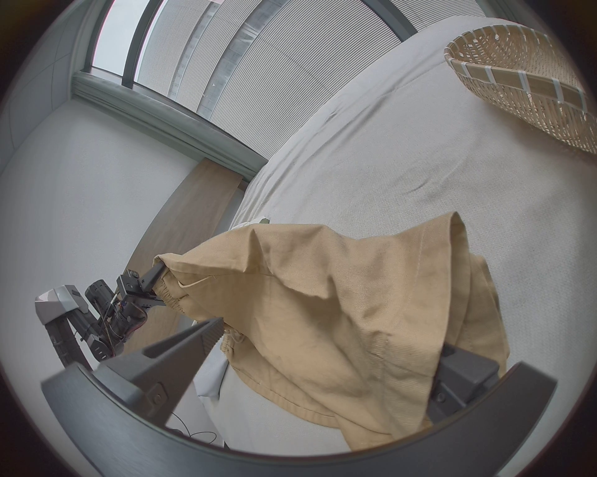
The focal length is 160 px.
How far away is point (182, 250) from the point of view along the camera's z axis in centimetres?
84.0

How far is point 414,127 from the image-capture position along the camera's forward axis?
17.8 centimetres

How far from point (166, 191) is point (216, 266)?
121.0 cm

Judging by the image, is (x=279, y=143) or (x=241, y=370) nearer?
(x=241, y=370)

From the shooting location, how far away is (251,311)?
0.667 feet

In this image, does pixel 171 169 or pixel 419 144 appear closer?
pixel 419 144

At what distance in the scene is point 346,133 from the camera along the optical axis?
13.38 inches

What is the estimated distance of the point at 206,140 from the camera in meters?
1.02

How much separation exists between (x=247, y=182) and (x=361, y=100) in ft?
3.95

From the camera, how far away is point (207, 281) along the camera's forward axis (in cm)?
19.5

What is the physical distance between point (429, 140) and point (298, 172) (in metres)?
0.37

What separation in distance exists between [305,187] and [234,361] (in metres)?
0.42

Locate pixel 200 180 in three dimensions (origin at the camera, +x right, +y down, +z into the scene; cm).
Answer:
(-75.2, -45.3, 108.7)

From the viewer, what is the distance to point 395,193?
0.565 feet

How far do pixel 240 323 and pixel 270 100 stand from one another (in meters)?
1.29

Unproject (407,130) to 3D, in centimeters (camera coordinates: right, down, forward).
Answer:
(16.7, -16.6, 18.8)

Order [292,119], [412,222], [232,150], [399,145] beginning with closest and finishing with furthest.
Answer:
[412,222]
[399,145]
[292,119]
[232,150]

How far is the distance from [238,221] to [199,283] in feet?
2.50

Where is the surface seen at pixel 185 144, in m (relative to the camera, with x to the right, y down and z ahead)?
(-0.928, -0.780, 1.041)

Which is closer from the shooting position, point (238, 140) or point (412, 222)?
point (412, 222)

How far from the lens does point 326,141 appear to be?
41.4cm

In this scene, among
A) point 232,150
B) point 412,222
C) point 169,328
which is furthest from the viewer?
point 232,150

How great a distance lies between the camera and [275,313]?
0.17m
